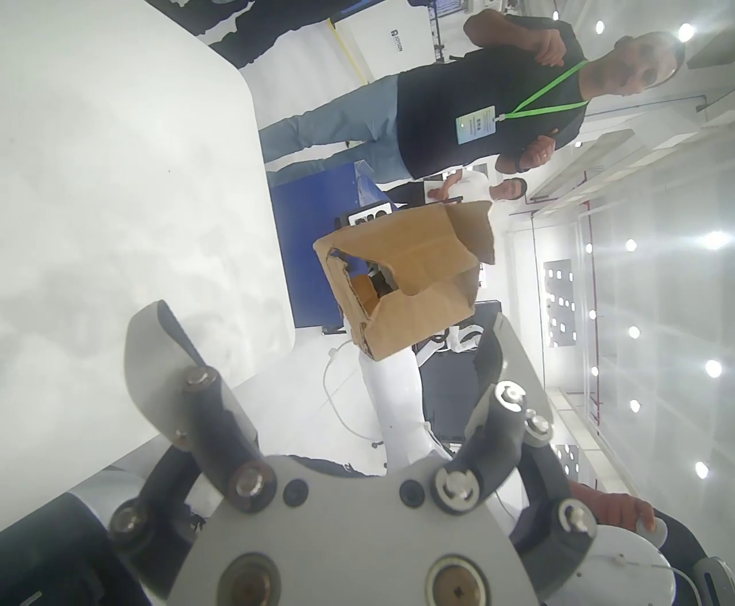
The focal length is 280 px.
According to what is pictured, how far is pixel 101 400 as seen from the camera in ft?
0.904

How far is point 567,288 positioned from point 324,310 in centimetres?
725.3

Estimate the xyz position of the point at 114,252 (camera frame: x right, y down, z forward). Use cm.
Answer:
(-28.1, -5.9, 30.5)

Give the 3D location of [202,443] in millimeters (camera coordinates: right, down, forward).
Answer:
(-37, 34, 64)

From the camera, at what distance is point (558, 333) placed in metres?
6.137

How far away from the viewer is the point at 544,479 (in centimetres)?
7.1

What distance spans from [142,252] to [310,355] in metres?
1.677

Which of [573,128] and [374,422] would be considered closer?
[573,128]

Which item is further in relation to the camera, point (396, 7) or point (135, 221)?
point (396, 7)

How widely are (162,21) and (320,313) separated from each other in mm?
622

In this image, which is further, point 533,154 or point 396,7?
point 396,7

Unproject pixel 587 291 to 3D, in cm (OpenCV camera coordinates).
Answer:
(510.1, -25.3, 585.3)

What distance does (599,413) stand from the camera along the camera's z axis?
17.652 feet

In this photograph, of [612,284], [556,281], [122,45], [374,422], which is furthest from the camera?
[556,281]

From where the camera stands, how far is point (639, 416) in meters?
4.437

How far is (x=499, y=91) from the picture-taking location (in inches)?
33.45

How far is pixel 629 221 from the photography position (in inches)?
191.50

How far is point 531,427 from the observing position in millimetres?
79

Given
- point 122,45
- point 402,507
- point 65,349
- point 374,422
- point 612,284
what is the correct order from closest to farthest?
1. point 402,507
2. point 65,349
3. point 122,45
4. point 374,422
5. point 612,284

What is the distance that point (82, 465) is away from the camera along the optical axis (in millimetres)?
251

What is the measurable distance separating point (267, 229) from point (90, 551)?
72.1 cm

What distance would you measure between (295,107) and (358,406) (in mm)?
2540

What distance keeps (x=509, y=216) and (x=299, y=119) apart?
685.1 centimetres
